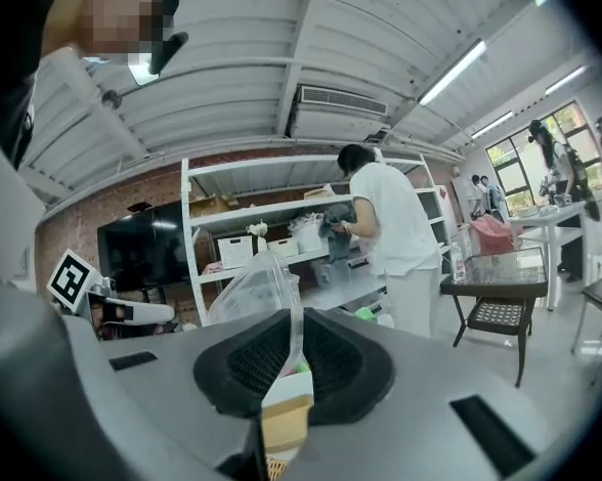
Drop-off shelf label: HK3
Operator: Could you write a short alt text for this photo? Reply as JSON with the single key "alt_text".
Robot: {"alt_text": "Wide-angle view of a person in a white top standing at white storage shelves, with a glass-topped table and other people off to the right."}
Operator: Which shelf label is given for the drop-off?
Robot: The drop-off shelf label is HK3.
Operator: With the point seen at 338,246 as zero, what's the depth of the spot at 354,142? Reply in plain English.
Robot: The spot at 354,142 is farther by 1.06 m.
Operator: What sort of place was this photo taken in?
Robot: An indoor workspace with storage shelves
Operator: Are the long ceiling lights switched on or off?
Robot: Switched on
